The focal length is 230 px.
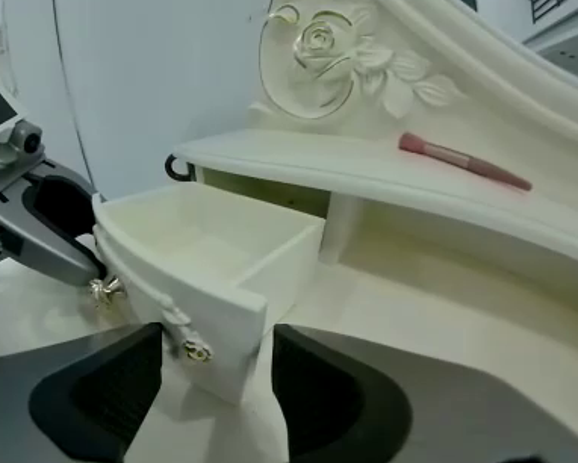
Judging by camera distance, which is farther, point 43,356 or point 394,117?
point 394,117

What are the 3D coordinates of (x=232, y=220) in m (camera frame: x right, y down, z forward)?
(-0.041, -0.008, 0.166)

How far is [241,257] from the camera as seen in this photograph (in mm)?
162

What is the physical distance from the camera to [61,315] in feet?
0.408

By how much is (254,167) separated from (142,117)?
0.499 m

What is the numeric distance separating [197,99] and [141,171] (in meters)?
0.341

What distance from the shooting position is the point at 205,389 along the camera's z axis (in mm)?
112

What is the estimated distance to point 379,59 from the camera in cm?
19.0

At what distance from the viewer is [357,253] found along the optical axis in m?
0.224

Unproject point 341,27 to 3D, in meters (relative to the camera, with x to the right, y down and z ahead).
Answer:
(0.063, -0.189, 0.178)

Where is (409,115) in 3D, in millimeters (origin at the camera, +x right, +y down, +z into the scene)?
(122, -107, 206)

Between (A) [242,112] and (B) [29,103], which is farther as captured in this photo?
(B) [29,103]

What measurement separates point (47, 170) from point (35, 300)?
0.128 metres

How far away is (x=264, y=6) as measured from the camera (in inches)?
8.94

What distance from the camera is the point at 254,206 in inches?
6.08

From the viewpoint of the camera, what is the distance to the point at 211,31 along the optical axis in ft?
0.891

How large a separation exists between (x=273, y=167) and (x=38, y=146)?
19.4 centimetres

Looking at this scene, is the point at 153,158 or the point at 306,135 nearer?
the point at 306,135

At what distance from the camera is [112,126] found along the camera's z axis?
0.535 metres

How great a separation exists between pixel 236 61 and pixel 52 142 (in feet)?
3.742

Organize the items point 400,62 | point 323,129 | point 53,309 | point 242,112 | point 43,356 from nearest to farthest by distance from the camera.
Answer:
point 43,356 → point 53,309 → point 400,62 → point 323,129 → point 242,112

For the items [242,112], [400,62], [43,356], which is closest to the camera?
[43,356]

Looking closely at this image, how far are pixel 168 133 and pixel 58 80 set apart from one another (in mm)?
962
